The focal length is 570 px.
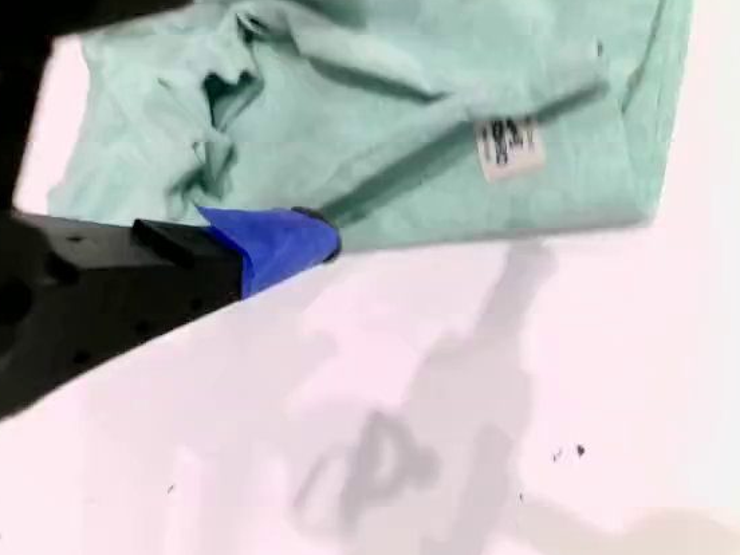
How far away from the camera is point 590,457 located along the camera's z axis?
0.540 ft

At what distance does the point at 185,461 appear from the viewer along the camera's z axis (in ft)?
0.888

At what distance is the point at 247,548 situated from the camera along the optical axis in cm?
24.7

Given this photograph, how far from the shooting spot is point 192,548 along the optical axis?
0.267 meters

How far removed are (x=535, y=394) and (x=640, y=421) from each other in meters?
0.029

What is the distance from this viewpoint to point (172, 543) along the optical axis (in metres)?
0.275

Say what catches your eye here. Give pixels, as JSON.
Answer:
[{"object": "small white label", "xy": [507, 146]}]

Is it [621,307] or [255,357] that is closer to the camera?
[621,307]

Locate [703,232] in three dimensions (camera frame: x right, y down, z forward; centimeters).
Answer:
(8.7, -1.3, 14.8)

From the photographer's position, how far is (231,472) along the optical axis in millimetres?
253

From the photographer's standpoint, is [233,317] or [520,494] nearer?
[520,494]

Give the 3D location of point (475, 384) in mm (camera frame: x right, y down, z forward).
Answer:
(34, 38, 186)

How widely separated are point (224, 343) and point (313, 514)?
85 mm

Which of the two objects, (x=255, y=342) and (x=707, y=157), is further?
(x=255, y=342)

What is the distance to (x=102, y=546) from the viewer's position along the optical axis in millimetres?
302

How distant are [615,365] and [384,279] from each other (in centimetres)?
8.3

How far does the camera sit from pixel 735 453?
144 millimetres
